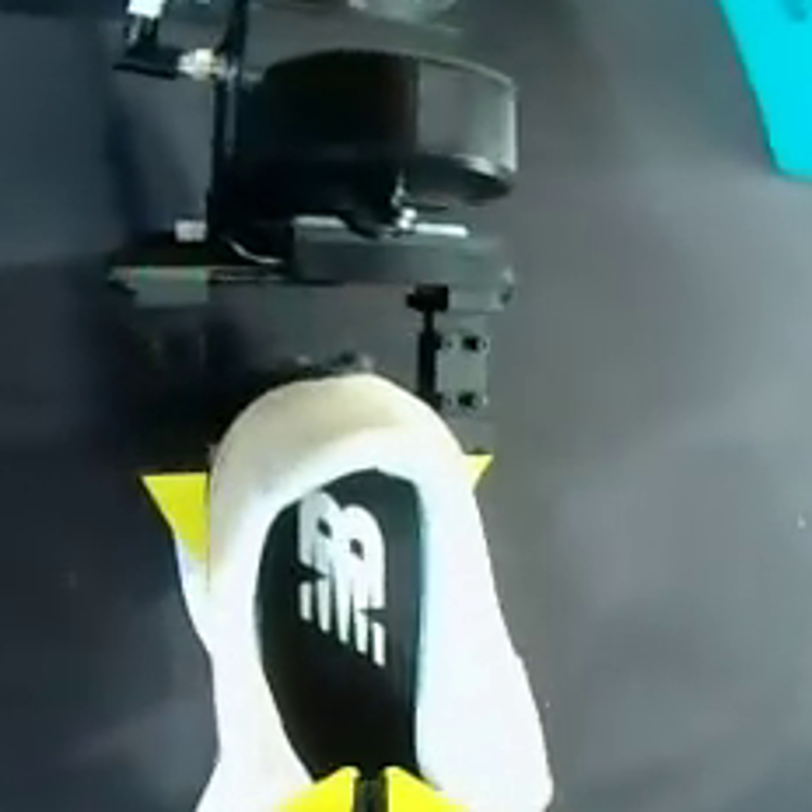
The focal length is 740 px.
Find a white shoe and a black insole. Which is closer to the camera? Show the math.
White shoe: pixel (316, 446), depth ≈ 17.9 cm
Black insole: pixel (341, 561), depth ≈ 24.6 cm
Compare the depths: 17.9 < 24.6
Closer to the camera: white shoe
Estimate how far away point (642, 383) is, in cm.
32.7
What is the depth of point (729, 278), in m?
0.341
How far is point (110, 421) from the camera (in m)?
0.264
